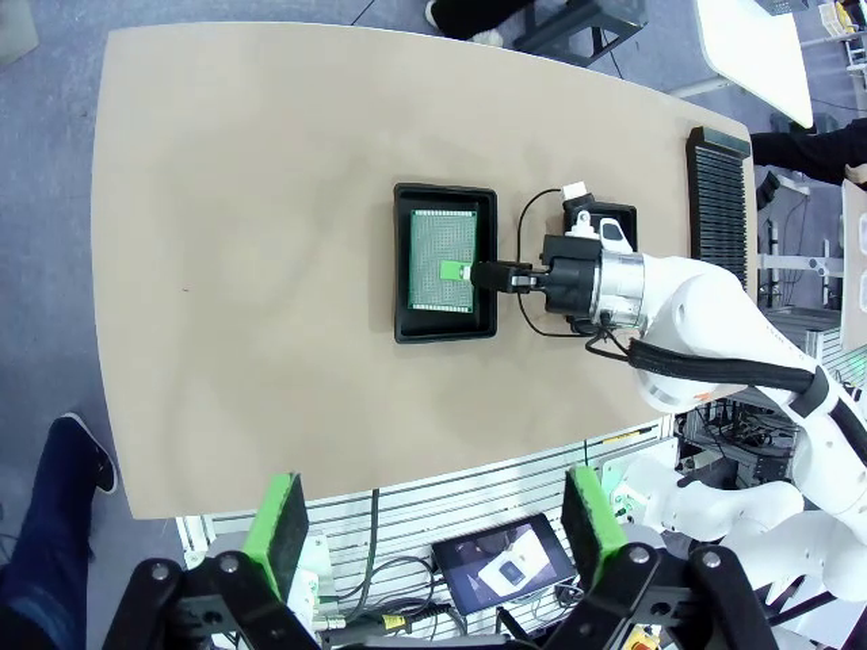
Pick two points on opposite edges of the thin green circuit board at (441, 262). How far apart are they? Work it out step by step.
Real span ≈ 12.7 cm
Endpoints: (440, 310), (444, 210)
Span in pixels = √((444 - 440)² + (310 - 210)²) = 100 px
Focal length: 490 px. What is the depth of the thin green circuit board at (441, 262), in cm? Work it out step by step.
Depth = focal length · real span / span in pixels = 490 · 12.7 / 100 = 62.2 cm
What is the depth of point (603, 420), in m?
0.77
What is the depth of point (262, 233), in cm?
52.2
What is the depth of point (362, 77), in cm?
53.8
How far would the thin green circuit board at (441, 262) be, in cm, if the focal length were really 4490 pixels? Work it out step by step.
Depth = focal length · real span / span in pixels = 4490 · 12.7 / 100 = 570.2 cm
